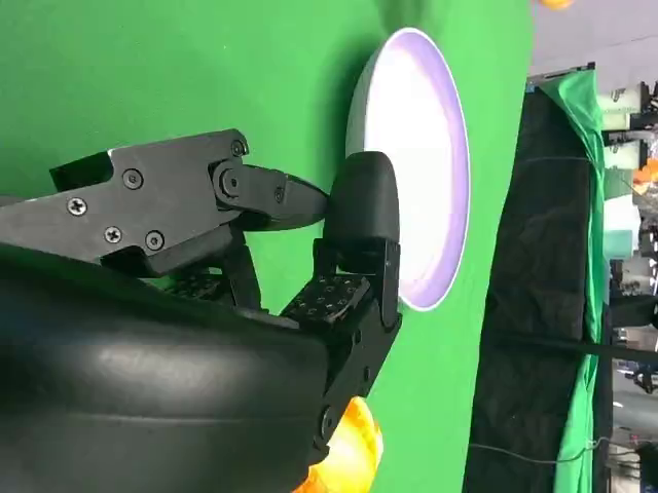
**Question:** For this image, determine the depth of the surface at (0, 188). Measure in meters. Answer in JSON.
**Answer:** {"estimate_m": 0.12}

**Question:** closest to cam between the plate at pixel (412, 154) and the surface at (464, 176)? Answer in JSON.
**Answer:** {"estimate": "plate at pixel (412, 154)"}

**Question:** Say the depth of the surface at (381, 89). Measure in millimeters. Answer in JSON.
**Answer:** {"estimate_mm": 278}

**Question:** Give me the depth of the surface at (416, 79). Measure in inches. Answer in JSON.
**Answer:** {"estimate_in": 12}

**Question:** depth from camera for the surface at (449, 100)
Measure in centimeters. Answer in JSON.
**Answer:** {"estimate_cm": 35}

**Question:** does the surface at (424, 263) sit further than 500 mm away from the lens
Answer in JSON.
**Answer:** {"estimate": false}

